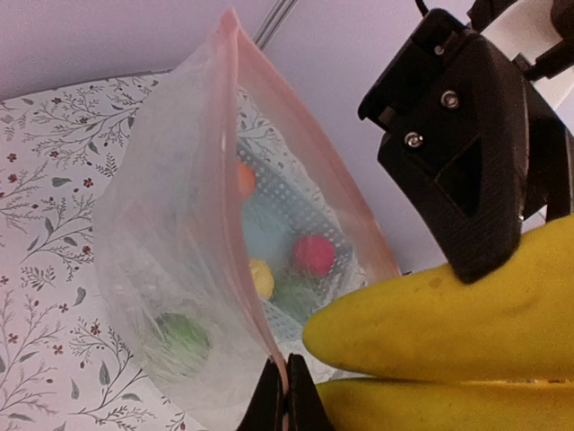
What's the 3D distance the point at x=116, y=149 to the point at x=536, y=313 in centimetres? 54.8 centimeters or so.
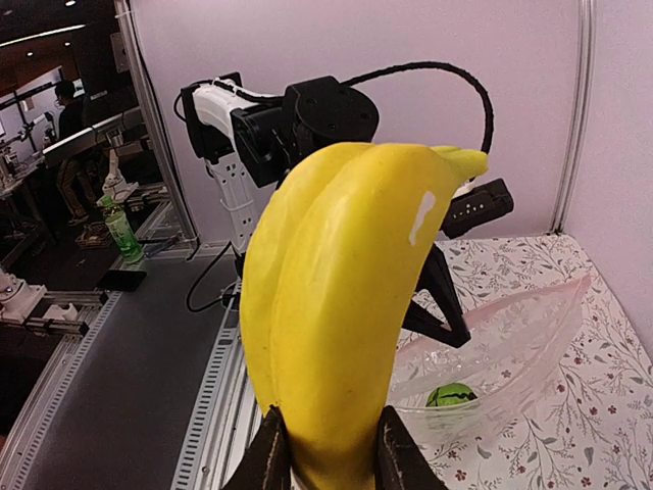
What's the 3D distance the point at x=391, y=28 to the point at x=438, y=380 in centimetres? 67.4 centimeters or so.
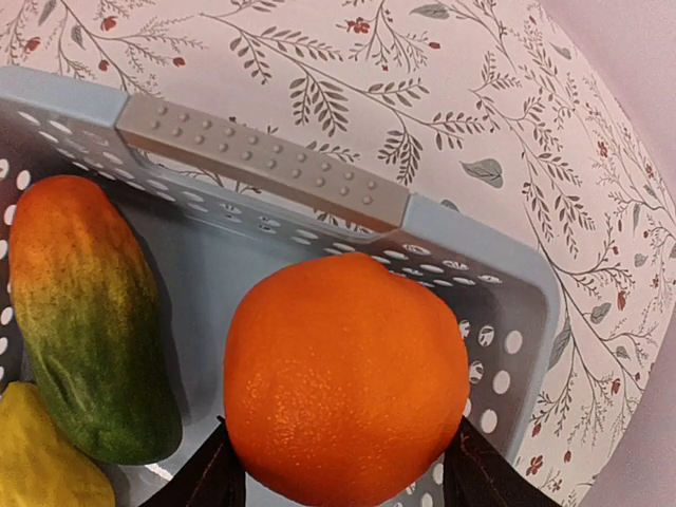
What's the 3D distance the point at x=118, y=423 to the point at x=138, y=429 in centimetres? 0.8 centimeters or so.
